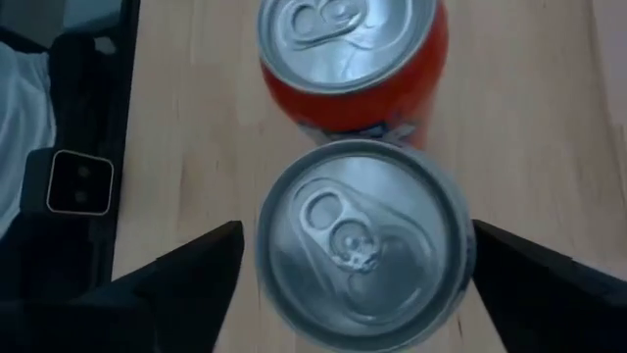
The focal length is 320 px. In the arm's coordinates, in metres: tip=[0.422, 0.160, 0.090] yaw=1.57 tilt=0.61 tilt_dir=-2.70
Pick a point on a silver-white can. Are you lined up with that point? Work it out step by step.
Silver-white can: at (361, 244)
Going straight down, the gripper lands at: (347, 232)
Offset right in the picture ~ 0.010 m
Offset up in the picture ~ -0.003 m
Picture right, in the arm's axes = (cos(yaw), sin(yaw)) = (cos(1.57), sin(1.57)) = (0.001, 1.000)
Picture up, in the arm's axes = (-sin(yaw), cos(yaw)) = (-1.000, 0.001)
Move = offset right * picture right + offset up * picture up = 0.010 * (0.001, 1.000) + (-0.003) * (-1.000, 0.001) = (0.003, 0.010) m
New position = tip + move = (0.422, 0.160) + (0.003, 0.010) = (0.425, 0.170) m
Length of the move = sqrt(0.003**2 + 0.010**2) = 0.010 m
Lined up (within 0.02 m)? 0.010 < 0.02, so yes
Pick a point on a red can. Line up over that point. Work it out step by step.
Red can: at (354, 59)
Going straight down, the gripper lands at: (347, 232)
Offset right in the picture ~ 0.009 m
Offset up in the picture ~ 0.048 m
Picture right, in the arm's axes = (cos(yaw), sin(yaw)) = (cos(1.57), sin(1.57)) = (0.001, 1.000)
Picture up, in the arm's axes = (-sin(yaw), cos(yaw)) = (-1.000, 0.001)
Move = offset right * picture right + offset up * picture up = 0.009 * (0.001, 1.000) + 0.048 * (-1.000, 0.001) = (-0.048, 0.009) m
New position = tip + move = (0.422, 0.160) + (-0.048, 0.009) = (0.374, 0.169) m
Length of the move = sqrt((-0.048)**2 + 0.009**2) = 0.049 m
Lined up before moving (within 0.02 m)? 0.049 >= 0.02, so no
